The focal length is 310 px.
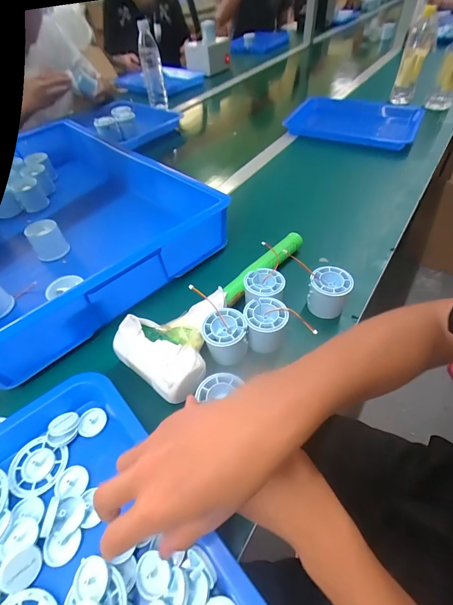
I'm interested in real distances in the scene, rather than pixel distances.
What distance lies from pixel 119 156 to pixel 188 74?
3.369 feet

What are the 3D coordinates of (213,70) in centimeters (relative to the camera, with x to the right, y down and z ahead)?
(-6.0, -109.4, 144.0)

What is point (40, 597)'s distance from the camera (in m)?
0.25

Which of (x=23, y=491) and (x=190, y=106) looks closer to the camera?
(x=23, y=491)

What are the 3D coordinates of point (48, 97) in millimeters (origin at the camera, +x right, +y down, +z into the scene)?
(-547, -629, 939)

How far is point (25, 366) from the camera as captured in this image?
1.268 feet

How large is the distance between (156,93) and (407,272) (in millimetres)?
1495

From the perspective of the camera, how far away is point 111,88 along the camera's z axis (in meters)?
1.37

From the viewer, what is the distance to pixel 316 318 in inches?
17.10

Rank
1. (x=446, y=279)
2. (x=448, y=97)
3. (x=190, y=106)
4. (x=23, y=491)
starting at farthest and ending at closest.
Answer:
(x=446, y=279)
(x=190, y=106)
(x=448, y=97)
(x=23, y=491)

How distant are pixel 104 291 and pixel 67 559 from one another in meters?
0.28

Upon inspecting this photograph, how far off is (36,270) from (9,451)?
325mm

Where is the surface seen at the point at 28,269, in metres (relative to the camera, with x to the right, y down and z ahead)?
(-0.356, -0.059, 0.551)

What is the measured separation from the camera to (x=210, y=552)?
0.24 metres

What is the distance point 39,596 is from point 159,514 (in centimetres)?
16.8

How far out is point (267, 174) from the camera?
2.702ft

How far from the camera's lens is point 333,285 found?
41.7cm

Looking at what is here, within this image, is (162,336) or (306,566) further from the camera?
(162,336)

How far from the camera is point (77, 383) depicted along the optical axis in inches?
13.92

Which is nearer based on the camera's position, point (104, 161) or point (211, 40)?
point (104, 161)

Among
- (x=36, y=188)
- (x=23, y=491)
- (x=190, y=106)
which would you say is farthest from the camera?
(x=190, y=106)

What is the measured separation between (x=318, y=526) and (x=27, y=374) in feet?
1.21

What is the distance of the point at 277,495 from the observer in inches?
9.68
